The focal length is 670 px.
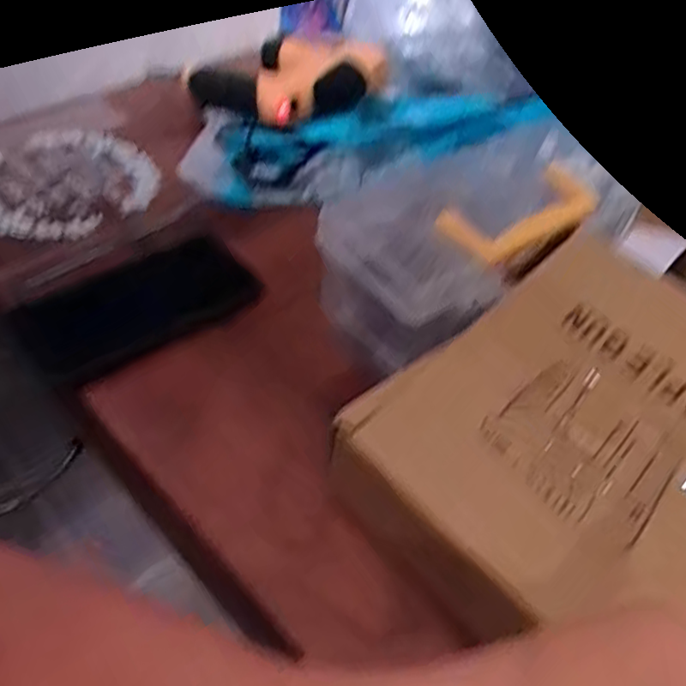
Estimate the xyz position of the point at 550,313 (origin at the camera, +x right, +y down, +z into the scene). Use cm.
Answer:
(11.0, -1.6, 35.6)

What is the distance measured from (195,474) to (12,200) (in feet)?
1.045

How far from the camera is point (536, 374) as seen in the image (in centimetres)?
33.9

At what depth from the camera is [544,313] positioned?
0.356 m

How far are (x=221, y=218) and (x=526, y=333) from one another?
1.009 feet

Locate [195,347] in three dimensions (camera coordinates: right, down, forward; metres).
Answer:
(-0.098, 0.003, 0.451)

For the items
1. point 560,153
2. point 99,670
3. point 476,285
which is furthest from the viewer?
point 560,153

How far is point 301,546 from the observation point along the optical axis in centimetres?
35.3

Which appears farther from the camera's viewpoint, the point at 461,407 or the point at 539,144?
the point at 539,144

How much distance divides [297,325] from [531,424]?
212 millimetres

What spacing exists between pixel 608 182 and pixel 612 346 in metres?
0.206

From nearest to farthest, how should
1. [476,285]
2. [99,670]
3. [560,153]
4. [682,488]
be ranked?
[99,670] → [682,488] → [476,285] → [560,153]

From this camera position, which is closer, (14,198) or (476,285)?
(476,285)

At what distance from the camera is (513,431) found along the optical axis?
1.065 feet

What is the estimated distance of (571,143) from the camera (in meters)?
0.519

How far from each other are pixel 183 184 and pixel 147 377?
218 millimetres

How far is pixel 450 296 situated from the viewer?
390 mm

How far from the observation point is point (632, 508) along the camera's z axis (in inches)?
11.71

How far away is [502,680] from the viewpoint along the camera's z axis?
0.478ft

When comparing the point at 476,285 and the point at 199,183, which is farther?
the point at 199,183

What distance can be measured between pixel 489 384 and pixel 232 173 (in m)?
0.334

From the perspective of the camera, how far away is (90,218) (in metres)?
0.535

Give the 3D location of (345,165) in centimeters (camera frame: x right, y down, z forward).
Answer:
(0.2, -15.2, 57.4)
